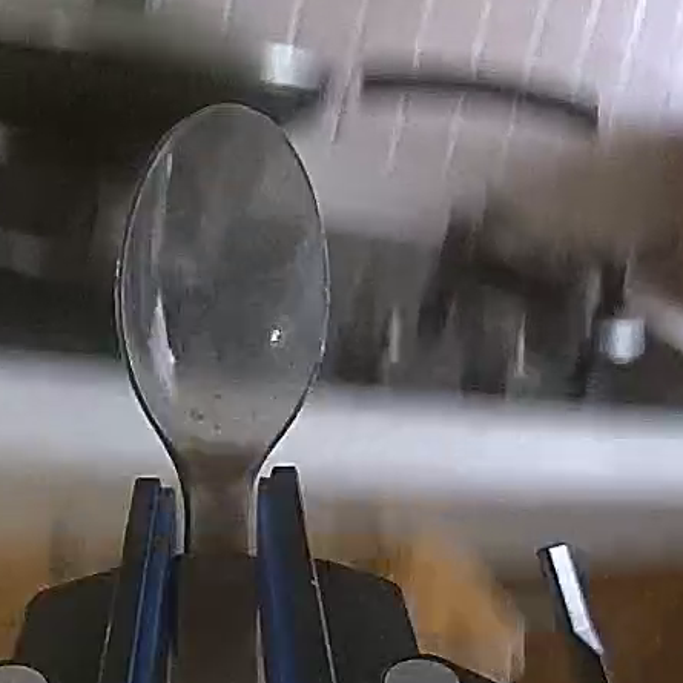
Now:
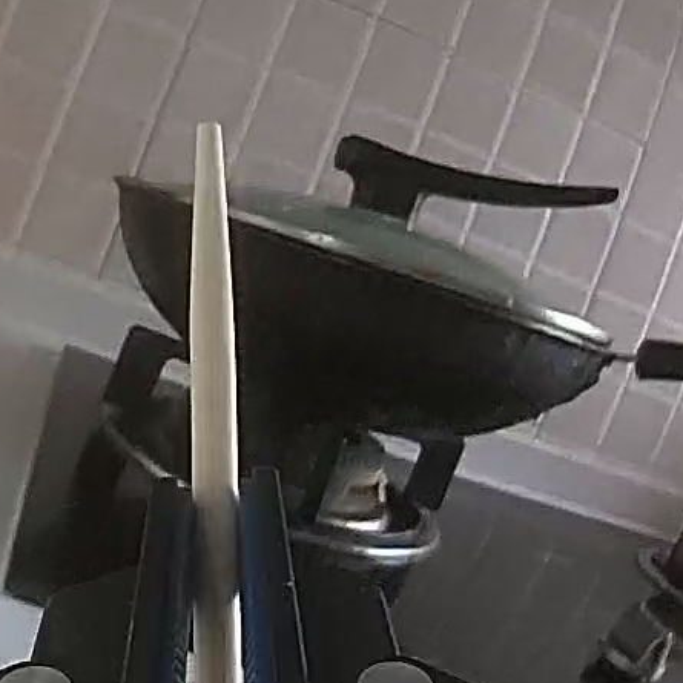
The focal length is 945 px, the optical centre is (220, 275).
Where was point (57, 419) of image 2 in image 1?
out of view
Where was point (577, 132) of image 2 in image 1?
out of view
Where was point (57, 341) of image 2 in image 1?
out of view
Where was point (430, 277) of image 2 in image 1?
[146, 44]
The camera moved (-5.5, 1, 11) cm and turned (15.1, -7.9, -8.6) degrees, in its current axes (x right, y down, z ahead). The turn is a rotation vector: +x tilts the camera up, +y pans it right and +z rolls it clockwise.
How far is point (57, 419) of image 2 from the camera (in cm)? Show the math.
Match in image 1: out of view, so can't triangulate
Depth by eye ≈ 52.6 cm
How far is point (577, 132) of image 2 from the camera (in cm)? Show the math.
Match in image 1: out of view, so can't triangulate
Depth by eye ≈ 83.9 cm
